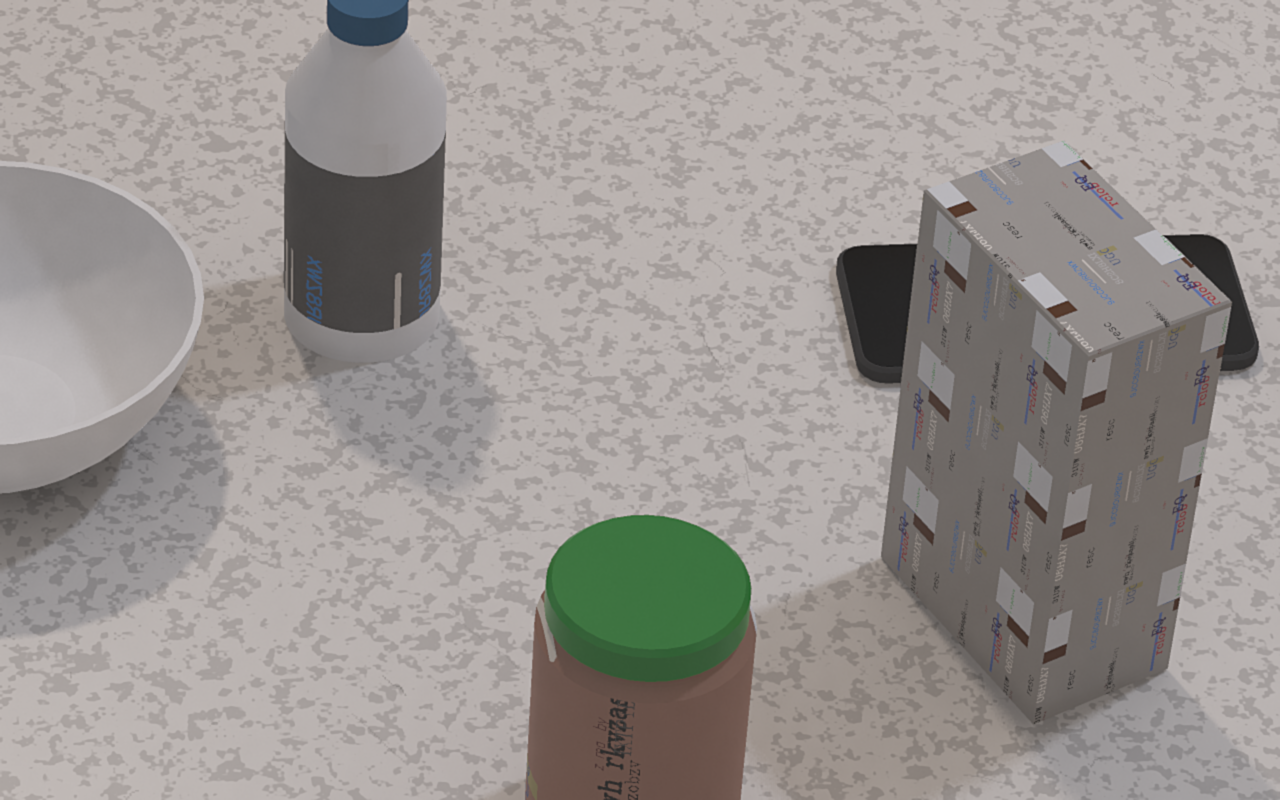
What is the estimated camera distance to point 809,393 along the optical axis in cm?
187.0

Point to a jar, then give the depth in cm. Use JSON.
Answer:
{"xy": [641, 666], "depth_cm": 159.9}

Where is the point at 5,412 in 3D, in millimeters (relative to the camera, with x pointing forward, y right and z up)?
(1832, -237, -5)

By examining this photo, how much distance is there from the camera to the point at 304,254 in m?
1.845

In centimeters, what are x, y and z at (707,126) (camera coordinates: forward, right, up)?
(199.0, 2.7, 11.1)

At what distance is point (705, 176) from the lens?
1.965 m

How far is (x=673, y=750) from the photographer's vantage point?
5.324ft

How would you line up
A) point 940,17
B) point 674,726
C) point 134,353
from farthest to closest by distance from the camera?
point 940,17
point 134,353
point 674,726

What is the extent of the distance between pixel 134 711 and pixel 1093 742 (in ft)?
1.114

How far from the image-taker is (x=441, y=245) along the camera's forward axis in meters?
1.866

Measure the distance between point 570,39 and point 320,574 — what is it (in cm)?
33.7

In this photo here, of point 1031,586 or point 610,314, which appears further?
point 610,314

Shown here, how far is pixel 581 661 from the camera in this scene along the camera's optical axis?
1.608 metres

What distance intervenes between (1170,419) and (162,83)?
0.510 meters

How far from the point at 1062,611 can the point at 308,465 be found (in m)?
0.299

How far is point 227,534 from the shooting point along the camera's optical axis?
1.795m

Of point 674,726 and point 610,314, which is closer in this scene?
point 674,726

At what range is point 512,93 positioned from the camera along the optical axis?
1.999m
